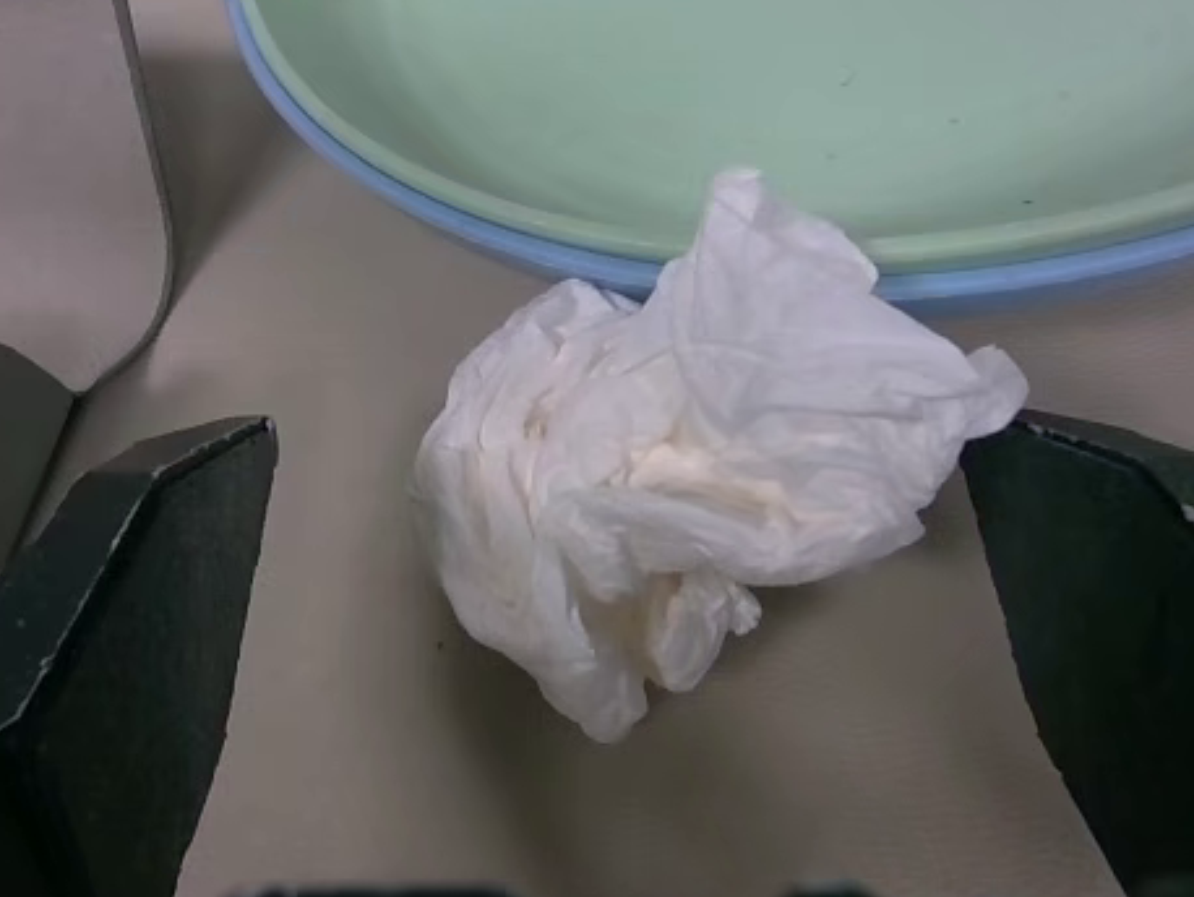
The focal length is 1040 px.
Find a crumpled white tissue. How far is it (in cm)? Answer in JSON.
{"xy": [702, 428], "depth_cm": 9.1}
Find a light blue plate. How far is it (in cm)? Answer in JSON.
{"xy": [452, 228], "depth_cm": 11.5}
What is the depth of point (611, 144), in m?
0.144
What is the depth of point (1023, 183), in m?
0.126
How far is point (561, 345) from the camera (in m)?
0.103
